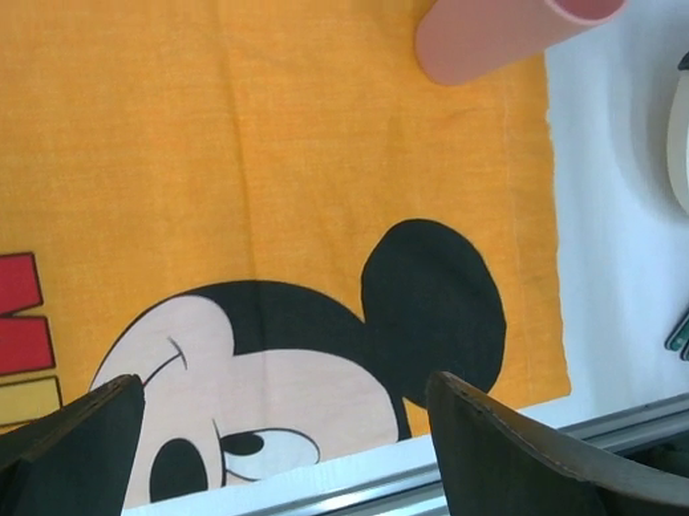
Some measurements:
1. You're trying to reach the pink cup located at (x=466, y=39). Move left or right? Return JSON.
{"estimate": "right"}
2. In the direction the gripper is pointing, how far off is the pink cup located at (x=466, y=39)? Answer in cm. Return JSON.
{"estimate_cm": 29.6}
